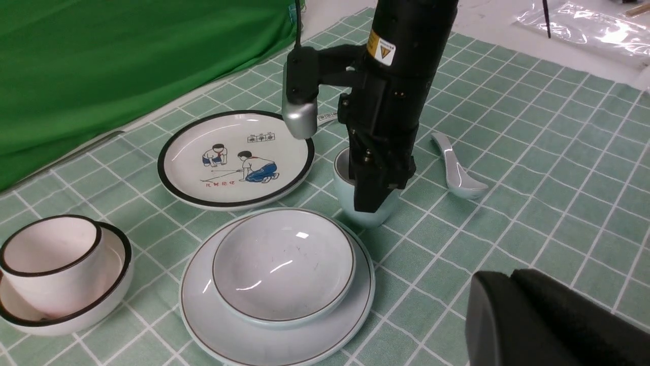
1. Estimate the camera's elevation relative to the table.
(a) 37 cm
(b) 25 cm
(a)
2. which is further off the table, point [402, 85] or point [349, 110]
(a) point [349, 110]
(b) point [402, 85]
(b)
